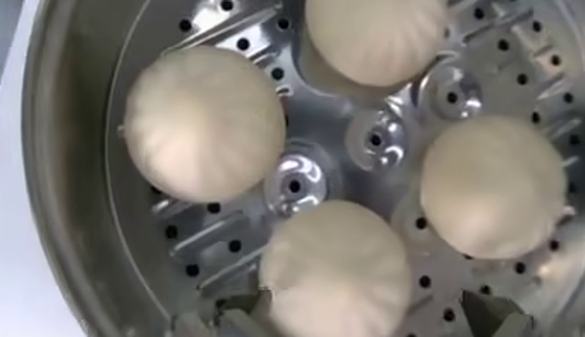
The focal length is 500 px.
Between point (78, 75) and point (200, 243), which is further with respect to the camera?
point (200, 243)

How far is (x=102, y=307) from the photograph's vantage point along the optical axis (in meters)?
0.194

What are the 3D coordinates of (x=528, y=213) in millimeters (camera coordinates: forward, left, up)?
(225, -111, -21)

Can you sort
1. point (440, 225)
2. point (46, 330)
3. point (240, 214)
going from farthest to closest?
point (46, 330) > point (240, 214) > point (440, 225)

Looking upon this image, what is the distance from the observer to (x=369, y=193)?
27.1 cm

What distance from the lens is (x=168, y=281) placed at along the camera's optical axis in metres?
0.259

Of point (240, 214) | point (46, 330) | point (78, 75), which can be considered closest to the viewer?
point (78, 75)

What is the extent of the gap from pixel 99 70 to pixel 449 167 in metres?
0.172

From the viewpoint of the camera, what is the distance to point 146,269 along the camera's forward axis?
258 millimetres

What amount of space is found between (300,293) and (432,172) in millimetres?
89

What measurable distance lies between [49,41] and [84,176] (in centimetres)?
5.9

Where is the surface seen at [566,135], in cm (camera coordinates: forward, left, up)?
(27.2, -15.6, 1.9)

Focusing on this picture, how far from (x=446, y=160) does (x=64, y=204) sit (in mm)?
169

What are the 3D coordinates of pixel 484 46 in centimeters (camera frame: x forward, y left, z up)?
(27.8, -10.9, 6.9)

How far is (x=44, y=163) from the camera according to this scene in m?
0.202

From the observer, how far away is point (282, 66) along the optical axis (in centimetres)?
27.7

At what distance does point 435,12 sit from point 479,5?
0.054 m

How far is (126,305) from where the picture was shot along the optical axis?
22.0cm

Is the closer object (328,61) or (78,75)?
(78,75)

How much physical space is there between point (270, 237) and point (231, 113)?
0.074m

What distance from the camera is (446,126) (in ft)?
0.898

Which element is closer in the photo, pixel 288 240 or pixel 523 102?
pixel 288 240

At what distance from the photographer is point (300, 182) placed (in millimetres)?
271
